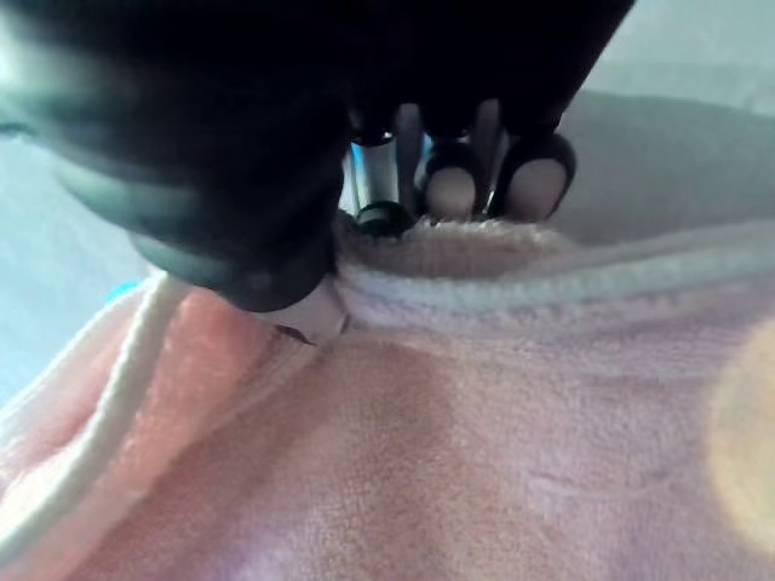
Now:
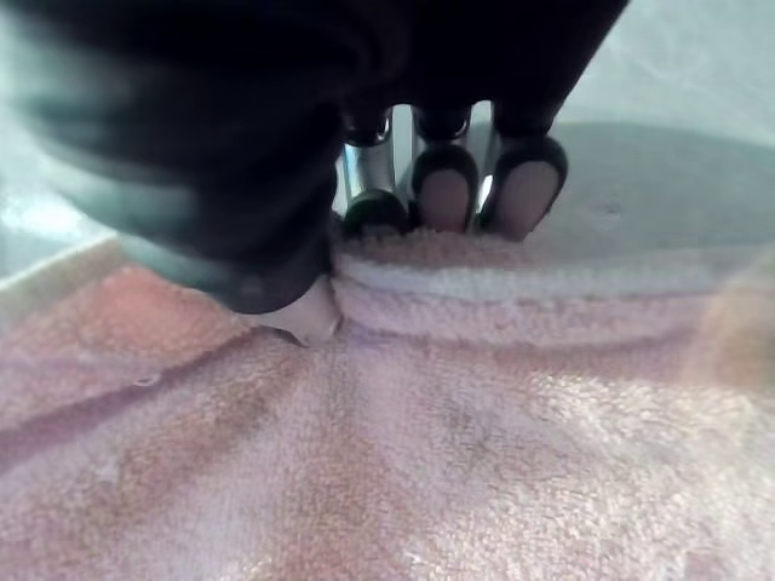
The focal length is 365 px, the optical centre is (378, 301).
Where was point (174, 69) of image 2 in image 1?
on the gripper
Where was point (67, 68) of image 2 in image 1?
on the gripper
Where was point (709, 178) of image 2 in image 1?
out of view
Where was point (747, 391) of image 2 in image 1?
out of view
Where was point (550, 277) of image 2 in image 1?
moved
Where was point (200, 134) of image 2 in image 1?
on the gripper
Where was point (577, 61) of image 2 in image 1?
on the gripper
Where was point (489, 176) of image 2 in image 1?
moved
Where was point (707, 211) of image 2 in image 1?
out of view
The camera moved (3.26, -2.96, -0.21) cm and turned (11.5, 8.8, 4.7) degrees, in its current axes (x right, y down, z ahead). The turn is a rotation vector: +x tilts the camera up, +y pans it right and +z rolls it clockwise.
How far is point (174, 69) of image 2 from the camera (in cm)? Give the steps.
Same point in image 1: it moves with the camera, so can't triangulate
Depth by eye ≈ 3.9 cm
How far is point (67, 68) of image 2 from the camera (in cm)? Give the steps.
Same point in image 1: it moves with the camera, so can't triangulate
Depth by eye ≈ 3.5 cm
